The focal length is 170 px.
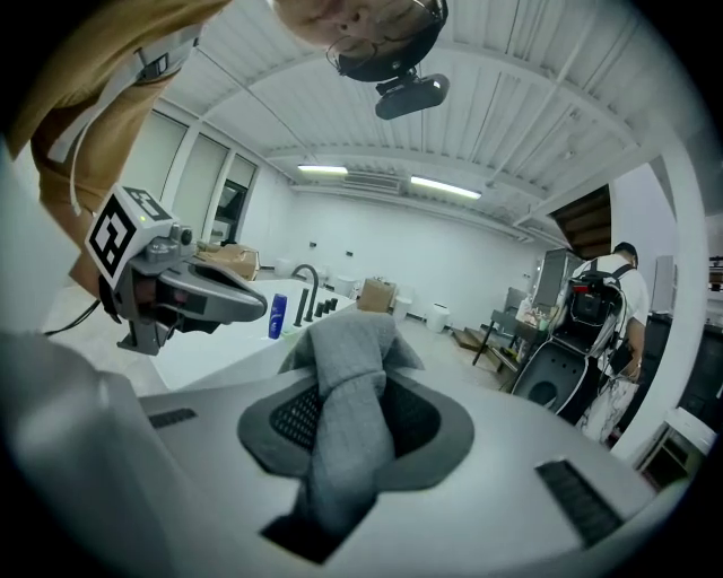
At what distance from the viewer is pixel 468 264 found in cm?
351.0

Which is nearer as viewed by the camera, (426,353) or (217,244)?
(426,353)

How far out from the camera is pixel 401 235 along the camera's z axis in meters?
3.917

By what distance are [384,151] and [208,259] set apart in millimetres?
3163

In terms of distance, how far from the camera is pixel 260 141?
8.756 ft

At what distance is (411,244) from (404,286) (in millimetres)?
1009

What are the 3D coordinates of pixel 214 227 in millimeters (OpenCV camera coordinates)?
(-3334, -1286, 3011)

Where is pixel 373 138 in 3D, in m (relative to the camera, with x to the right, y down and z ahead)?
(0.178, -2.317, 2.201)

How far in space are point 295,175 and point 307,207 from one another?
0.954m

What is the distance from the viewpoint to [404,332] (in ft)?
9.358

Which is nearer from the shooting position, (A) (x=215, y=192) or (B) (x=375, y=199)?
(A) (x=215, y=192)

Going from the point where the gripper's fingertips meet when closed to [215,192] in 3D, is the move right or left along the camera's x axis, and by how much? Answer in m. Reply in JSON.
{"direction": "left", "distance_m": 3.069}

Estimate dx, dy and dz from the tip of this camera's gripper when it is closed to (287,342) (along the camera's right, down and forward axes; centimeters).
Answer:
(-32.1, 20.3, 58.5)

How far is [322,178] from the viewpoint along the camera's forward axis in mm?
4087

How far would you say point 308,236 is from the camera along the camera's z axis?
4.634m

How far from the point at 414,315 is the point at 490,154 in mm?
3454

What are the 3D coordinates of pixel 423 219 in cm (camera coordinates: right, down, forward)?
(143.7, -153.3, 374.4)

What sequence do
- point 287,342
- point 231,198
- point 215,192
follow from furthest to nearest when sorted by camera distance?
point 231,198 → point 215,192 → point 287,342

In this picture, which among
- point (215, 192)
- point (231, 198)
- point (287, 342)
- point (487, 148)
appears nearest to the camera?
point (287, 342)

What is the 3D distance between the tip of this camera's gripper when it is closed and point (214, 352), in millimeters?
590

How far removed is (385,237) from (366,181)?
137.7 centimetres

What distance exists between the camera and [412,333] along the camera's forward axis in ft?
9.521

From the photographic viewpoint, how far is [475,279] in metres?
3.485

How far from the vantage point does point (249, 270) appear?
2570 millimetres

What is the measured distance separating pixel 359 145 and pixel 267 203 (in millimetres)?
2848

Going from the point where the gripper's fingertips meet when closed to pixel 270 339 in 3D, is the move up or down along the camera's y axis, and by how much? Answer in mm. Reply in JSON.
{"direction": "down", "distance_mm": 168}

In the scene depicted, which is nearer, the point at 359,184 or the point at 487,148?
the point at 487,148
